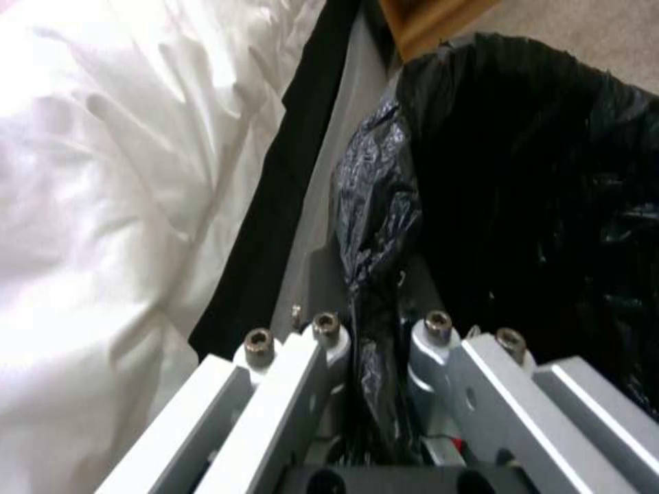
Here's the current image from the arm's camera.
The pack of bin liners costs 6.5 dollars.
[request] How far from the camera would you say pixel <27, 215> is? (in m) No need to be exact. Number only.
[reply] 0.22
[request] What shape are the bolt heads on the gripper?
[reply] Round, like short cylinders
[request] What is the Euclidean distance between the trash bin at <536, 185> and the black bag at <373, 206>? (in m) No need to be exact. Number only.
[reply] 0.13
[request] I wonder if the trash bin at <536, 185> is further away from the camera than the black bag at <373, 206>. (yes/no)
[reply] yes
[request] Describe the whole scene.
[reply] A metal gripper reaches in from the bottom of the view, with a bunched piece of shiny black plastic between its two sides. The black plastic lines a large open container on the right, and rumpled white fabric covers the left side. A bit of brown wood and beige floor can be seen at the top.
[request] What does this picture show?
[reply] A robot gripper is positioned around the gathered edge of a black plastic liner, beside some rumpled white fabric.
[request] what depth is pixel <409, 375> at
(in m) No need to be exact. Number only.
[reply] 0.10
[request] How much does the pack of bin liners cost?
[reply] 6.5 dollars
